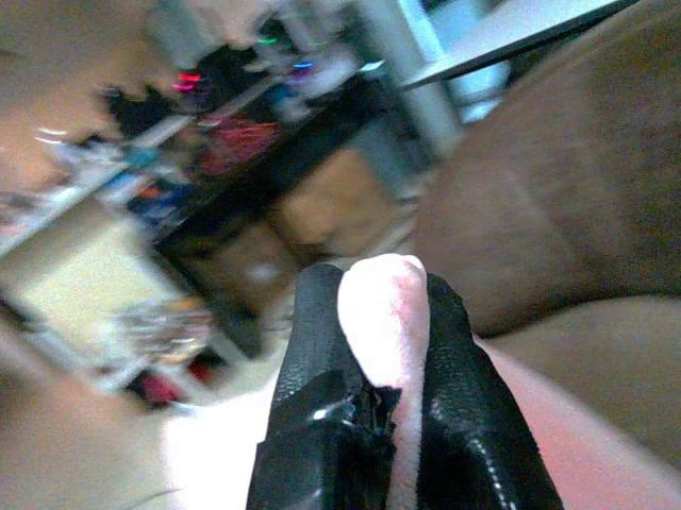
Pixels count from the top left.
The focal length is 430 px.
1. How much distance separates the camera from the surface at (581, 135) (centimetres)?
56.4 centimetres
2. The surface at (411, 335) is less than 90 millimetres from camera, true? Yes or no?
yes
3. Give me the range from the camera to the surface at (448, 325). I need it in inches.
2.9 inches
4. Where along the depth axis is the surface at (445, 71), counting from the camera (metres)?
0.896 metres
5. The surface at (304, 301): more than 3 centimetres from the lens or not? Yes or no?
yes
